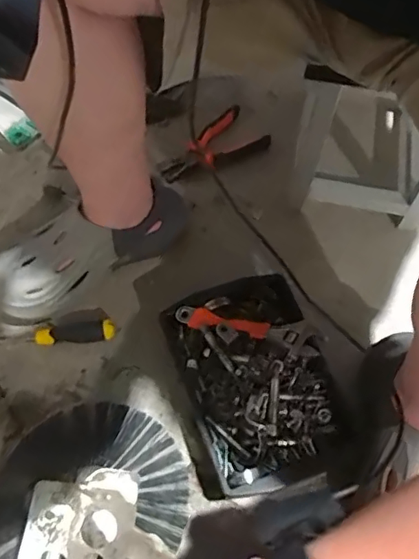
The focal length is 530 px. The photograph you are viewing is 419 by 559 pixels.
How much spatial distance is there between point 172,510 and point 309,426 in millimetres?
192

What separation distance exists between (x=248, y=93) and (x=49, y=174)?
366 mm

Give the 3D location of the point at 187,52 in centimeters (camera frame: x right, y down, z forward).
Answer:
(-2.0, -20.9, 49.2)

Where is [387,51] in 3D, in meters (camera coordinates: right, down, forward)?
(0.155, -0.199, 0.469)

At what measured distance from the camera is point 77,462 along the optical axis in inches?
25.25

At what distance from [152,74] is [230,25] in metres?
0.093

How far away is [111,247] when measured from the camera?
721mm

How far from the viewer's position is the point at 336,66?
0.514 metres

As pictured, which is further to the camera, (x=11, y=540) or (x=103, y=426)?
(x=103, y=426)

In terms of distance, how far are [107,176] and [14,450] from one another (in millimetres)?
357

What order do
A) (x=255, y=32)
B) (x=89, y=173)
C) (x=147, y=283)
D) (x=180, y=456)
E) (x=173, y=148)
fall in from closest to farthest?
(x=255, y=32) → (x=89, y=173) → (x=180, y=456) → (x=147, y=283) → (x=173, y=148)

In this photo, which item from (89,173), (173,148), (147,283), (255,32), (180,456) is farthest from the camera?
(173,148)

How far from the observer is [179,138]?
956 mm

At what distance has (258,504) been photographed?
2.044 feet

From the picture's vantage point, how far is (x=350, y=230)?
83.0 cm

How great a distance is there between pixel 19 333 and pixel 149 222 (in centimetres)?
23.6

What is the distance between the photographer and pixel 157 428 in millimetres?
675

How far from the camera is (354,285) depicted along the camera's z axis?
791 millimetres

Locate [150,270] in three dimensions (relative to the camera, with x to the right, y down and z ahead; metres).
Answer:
(-0.088, -0.014, 0.791)

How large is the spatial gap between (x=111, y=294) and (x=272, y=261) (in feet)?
0.803

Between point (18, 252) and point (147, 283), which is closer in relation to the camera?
point (18, 252)

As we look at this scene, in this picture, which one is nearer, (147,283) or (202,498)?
(202,498)

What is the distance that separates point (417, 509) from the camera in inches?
13.76
